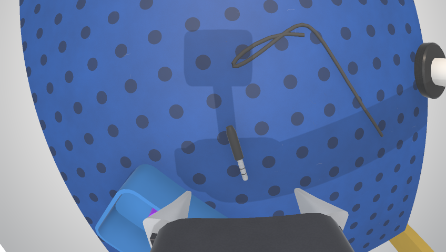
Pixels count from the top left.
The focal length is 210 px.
The plug near (x=236, y=149) is how far from the camera? Roughly is fine.
~9 inches

Is pixel (x=391, y=11) nearer than 5 inches to the camera or not? Yes or no?
no

Depth ordering question: pixel (x=267, y=12) in front of the bin near (x=134, y=210) relative to the camera? Yes or no?
yes

How far is the bin near (x=134, y=210) away from the plug near (x=236, y=149)? Roughly is fine.
~7 inches

What's the distance from my viewpoint to pixel (x=124, y=163)? Roughly is fine.
~9 inches

How much distance separates the camera from pixel (x=105, y=31)? Roughly is fine.
~8 inches

Camera distance of pixel (x=407, y=12)? Roughly is fine.
~7 inches

